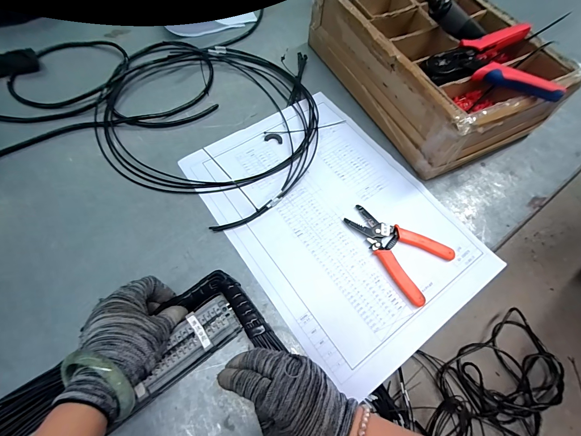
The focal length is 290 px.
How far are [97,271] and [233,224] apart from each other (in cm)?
18.5

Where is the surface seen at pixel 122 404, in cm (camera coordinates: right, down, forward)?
(-13.9, 15.4, 24.2)

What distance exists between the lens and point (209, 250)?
15.92 inches

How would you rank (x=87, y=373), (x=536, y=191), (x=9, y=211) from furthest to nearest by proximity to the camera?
(x=536, y=191), (x=9, y=211), (x=87, y=373)

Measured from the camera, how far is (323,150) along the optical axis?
492 millimetres

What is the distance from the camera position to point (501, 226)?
44.2 centimetres

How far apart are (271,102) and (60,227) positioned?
1.277 feet

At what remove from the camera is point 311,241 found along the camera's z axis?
415 millimetres

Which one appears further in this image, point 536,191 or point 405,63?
point 536,191

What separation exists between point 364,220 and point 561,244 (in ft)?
3.005

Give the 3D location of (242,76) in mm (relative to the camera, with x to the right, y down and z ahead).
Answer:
(-93, -277, 573)

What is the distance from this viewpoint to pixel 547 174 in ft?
1.626

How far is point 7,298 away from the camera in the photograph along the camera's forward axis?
0.366m

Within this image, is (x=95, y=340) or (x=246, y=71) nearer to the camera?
(x=95, y=340)

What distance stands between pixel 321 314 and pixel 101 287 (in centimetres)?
28.0

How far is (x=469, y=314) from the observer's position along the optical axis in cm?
81.3

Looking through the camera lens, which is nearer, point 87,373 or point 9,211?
point 87,373

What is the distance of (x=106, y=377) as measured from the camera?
238 mm

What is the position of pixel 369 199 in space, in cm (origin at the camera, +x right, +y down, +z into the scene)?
(12.2, -2.9, 45.0)

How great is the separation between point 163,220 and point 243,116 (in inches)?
9.30

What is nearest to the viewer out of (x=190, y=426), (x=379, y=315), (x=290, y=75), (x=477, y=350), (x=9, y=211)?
(x=190, y=426)

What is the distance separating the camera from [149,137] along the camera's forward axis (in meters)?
0.500

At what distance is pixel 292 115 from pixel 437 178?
0.267 meters
